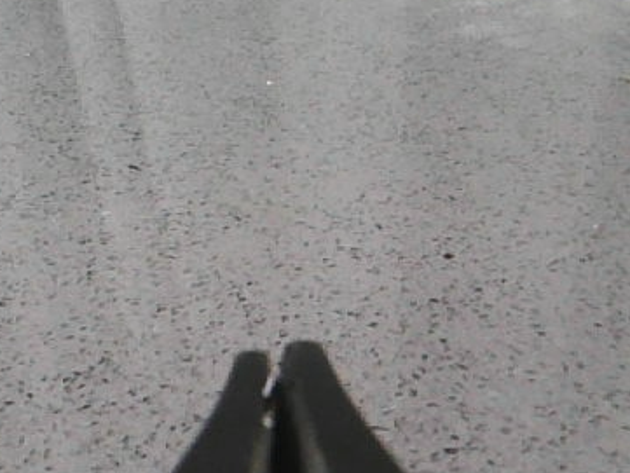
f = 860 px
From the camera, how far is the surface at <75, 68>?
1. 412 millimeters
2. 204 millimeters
1.
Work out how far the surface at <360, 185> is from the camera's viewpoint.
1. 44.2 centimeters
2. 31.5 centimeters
2.
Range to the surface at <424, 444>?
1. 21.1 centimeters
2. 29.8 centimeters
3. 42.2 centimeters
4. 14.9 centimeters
1.
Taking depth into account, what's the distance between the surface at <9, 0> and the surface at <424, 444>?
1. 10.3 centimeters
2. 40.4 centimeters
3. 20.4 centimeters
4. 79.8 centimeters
2.
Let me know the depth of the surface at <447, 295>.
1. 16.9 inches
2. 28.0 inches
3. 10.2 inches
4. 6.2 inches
3.
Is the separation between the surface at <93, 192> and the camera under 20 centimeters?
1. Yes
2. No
2.
